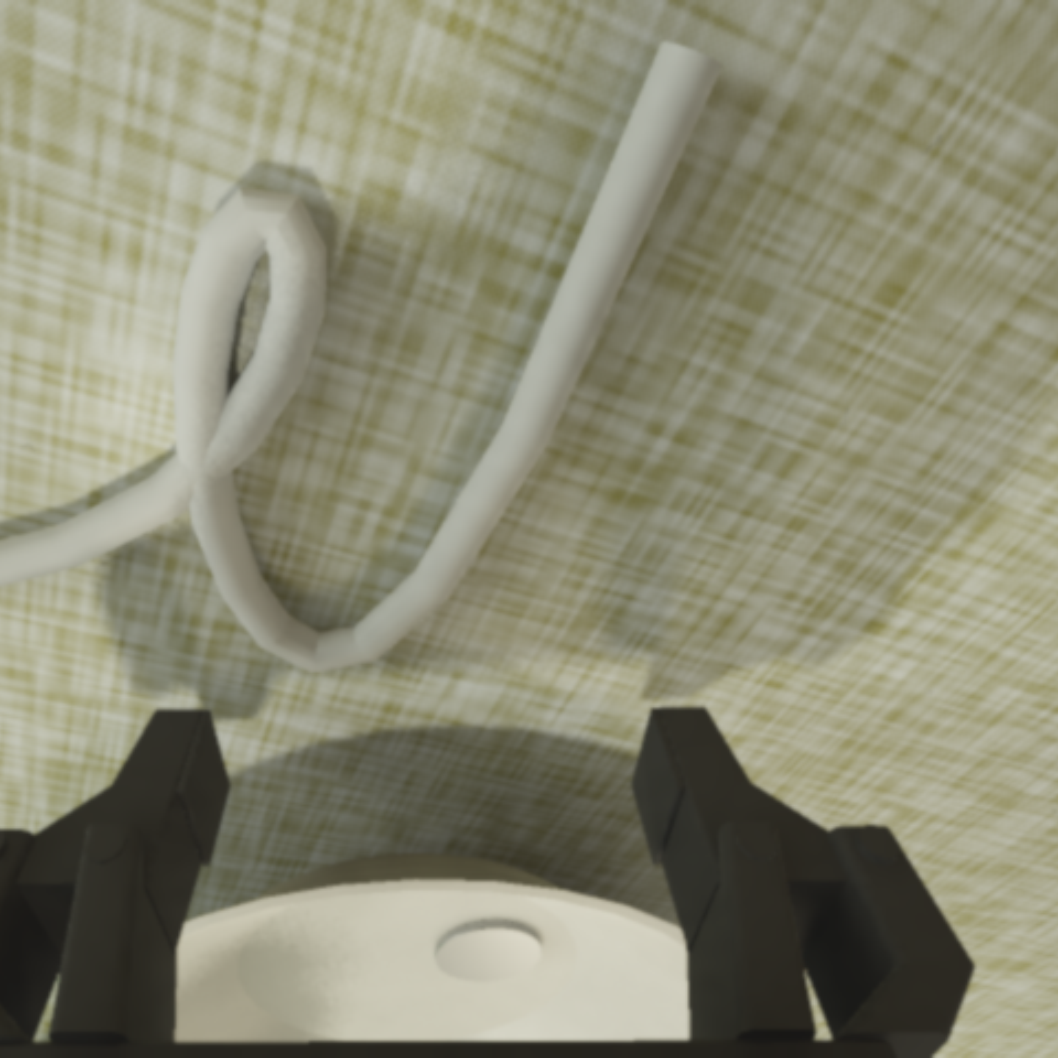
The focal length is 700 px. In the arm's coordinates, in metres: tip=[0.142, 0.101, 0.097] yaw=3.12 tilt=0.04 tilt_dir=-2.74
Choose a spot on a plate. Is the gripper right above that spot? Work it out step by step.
Plate: at (395, 968)
Going straight down, the gripper lands at: (427, 694)
Error right in the picture ~ -0.008 m
Error up in the picture ~ -0.090 m
Picture right, in the arm's axes = (cos(yaw), sin(yaw)) = (cos(3.12), sin(3.12)) = (-1.000, 0.022)
Picture up, in the arm's axes = (-sin(yaw), cos(yaw)) = (-0.022, -1.000)
Move = error right * picture right + error up * picture up = -0.008 * (-1.000, 0.022) + (-0.090) * (-0.022, -1.000) = (0.010, 0.090) m
Target = tip + move = (0.142, 0.101) + (0.010, 0.090) = (0.152, 0.191) m
Length of the move = sqrt(0.010**2 + 0.090**2) = 0.091 m
Lined up (within 0.02 m)? 0.091 >= 0.02, so no
